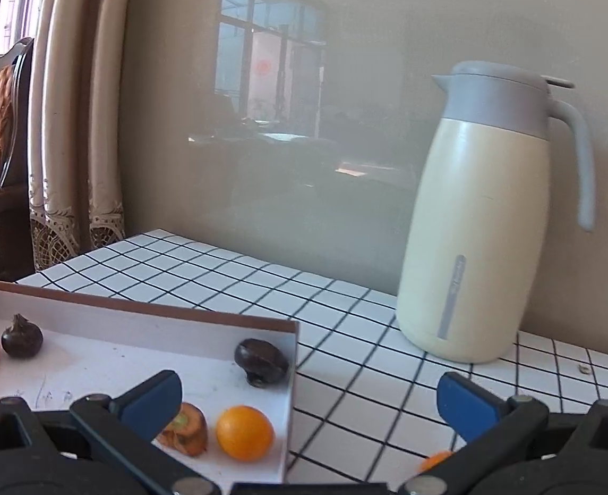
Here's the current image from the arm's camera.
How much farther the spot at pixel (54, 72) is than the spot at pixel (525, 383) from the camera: 207 mm.
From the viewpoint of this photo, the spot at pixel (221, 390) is 289 mm away.
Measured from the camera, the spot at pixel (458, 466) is 59 mm away.
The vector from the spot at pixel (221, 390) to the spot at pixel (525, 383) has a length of 277 mm.
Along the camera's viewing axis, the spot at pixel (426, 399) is 298 mm out.
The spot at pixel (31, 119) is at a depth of 559 mm.
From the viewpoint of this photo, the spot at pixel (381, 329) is 400 mm away.
